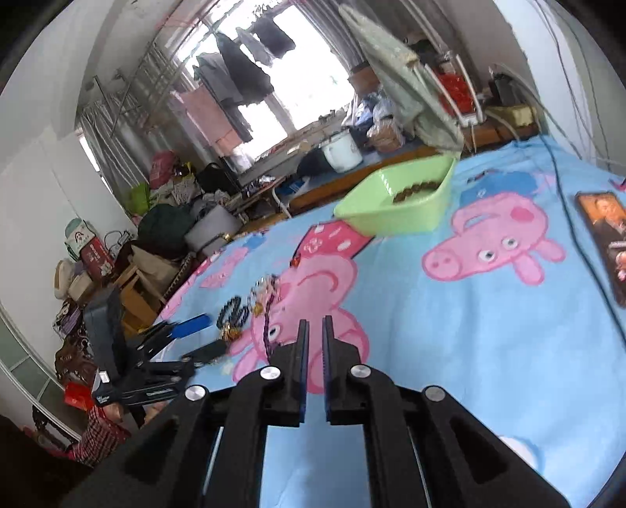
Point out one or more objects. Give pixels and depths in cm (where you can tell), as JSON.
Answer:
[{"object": "blanket", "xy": [450, 332], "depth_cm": 17.3}, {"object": "phone", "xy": [603, 238]}, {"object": "black cable", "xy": [567, 219]}]

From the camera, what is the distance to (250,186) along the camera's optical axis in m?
1.950

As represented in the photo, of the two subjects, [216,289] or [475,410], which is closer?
[475,410]

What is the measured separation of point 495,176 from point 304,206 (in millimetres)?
487

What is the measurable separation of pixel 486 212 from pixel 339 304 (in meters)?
0.227

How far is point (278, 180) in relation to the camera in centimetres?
188.7

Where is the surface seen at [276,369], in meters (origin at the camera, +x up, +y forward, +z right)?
(-0.037, 0.079, -0.014)

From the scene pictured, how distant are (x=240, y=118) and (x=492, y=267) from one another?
186.6 cm

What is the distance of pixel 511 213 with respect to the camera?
21.6cm

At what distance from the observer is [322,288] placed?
325 mm

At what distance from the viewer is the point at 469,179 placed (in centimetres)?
32.2

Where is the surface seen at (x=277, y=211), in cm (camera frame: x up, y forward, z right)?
(44.6, 191.0, -31.4)

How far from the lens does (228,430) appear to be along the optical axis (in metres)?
0.050

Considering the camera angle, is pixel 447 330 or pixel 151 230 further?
pixel 151 230

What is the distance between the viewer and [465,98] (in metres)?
0.375

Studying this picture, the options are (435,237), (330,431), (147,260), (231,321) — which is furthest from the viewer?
(147,260)

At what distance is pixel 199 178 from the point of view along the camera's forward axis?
2320mm

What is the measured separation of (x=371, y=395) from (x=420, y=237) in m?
0.265
